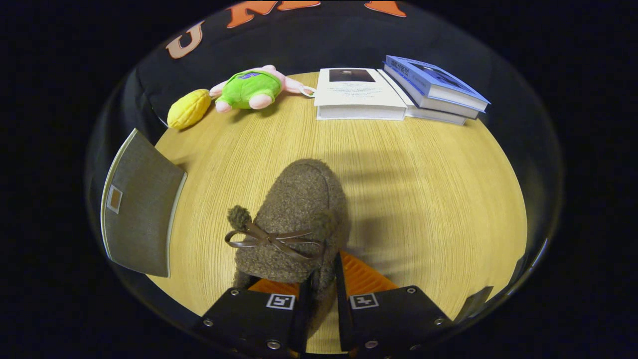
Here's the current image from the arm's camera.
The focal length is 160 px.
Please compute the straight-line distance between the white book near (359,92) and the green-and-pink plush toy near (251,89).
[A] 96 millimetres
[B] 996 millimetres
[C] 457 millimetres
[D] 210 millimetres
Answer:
[D]
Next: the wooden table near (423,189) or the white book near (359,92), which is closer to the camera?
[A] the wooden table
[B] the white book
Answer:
[A]
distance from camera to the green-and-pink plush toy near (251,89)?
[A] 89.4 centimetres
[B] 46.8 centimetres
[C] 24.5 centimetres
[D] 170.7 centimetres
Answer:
[C]
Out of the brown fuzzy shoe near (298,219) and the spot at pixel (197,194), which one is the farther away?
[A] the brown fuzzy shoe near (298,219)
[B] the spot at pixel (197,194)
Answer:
[B]
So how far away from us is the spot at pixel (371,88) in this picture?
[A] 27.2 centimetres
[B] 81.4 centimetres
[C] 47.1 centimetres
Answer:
[A]
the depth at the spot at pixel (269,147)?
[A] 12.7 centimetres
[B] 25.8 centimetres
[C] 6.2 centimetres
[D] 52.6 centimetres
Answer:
[B]
